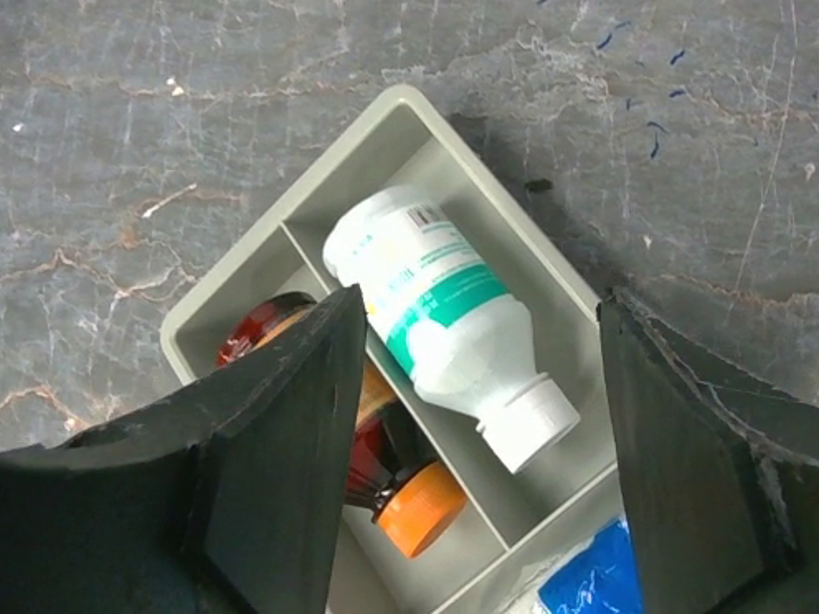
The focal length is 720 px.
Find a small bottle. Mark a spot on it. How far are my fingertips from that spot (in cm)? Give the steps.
Where the fingertips would meet: at (480, 300), depth ~ 15.0 cm
Small bottle: at (449, 324), depth ~ 22.4 cm
Forward = object depth - fingertip depth = 22.4 - 15.0 = 7.4 cm
Right of the fingertips ~ -1.0 cm
Down from the fingertips ~ 1.6 cm
Total distance = sqrt(forward**2 + right**2 + down**2) = sqrt(7.4**2 + (-1.0)**2 + 1.6**2) = 7.6 cm
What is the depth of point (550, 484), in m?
0.249
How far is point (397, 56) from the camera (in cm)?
29.9
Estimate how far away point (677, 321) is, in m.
0.244
